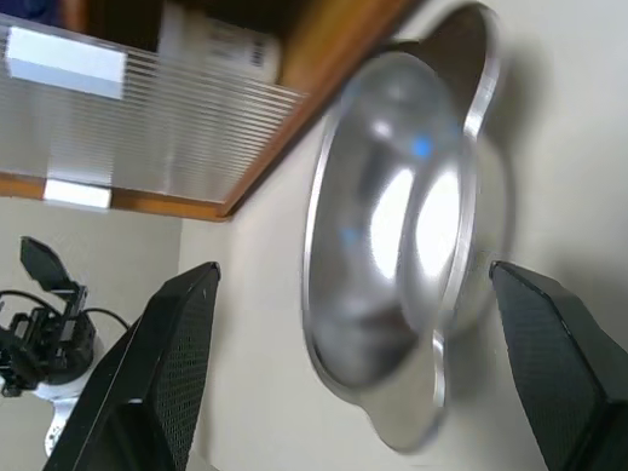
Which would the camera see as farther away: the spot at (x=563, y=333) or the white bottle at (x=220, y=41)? white bottle at (x=220, y=41)
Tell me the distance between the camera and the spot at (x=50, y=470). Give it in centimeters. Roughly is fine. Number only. 6
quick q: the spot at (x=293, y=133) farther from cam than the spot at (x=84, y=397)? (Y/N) Y
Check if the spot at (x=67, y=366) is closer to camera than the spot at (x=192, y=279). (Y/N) N
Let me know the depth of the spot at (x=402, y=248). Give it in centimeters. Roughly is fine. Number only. 23
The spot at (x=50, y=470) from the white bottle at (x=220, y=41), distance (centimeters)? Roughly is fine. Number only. 40
